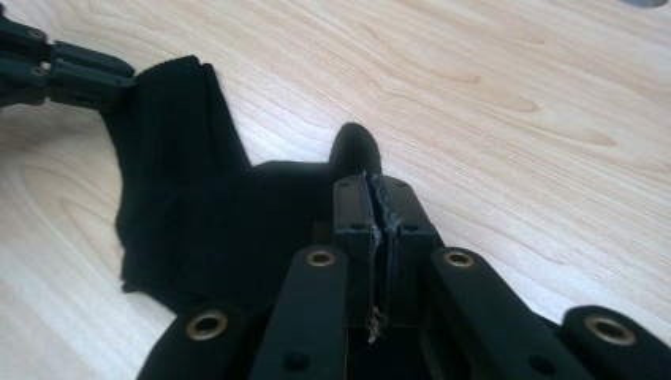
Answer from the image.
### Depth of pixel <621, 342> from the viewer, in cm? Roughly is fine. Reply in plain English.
Pixel <621, 342> lies at roughly 5cm from the camera.

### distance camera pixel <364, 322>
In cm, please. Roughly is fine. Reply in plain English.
Along the camera's viewing axis, pixel <364, 322> is 8cm out.

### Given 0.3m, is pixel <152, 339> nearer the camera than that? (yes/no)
Yes.

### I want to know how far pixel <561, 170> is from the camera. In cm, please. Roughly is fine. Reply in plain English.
Looking through the camera, pixel <561, 170> is about 21cm away.

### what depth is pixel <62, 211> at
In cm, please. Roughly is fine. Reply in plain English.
The z-distance from the camera to pixel <62, 211> is 20cm.

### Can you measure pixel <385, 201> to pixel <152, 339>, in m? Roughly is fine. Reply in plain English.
From pixel <385, 201> to pixel <152, 339> it is 0.15m.

